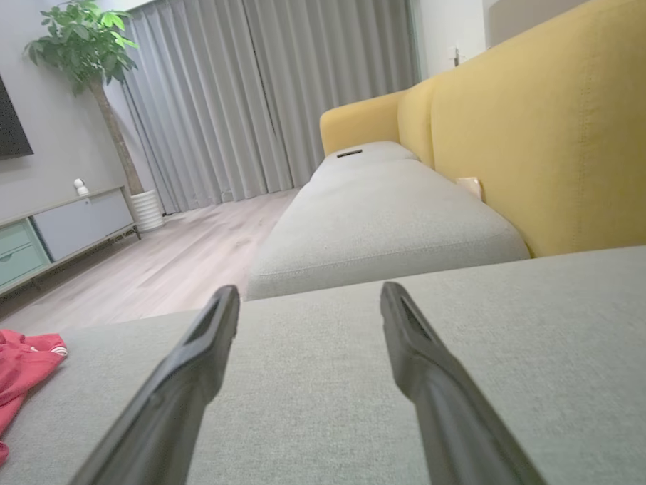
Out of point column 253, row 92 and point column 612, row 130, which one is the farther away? Point column 253, row 92
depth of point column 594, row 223 21.8 inches
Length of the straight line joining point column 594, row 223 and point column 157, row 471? 26.3 inches
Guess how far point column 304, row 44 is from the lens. 135.8 inches
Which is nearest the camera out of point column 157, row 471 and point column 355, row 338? Point column 157, row 471
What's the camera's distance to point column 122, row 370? 14.7 inches
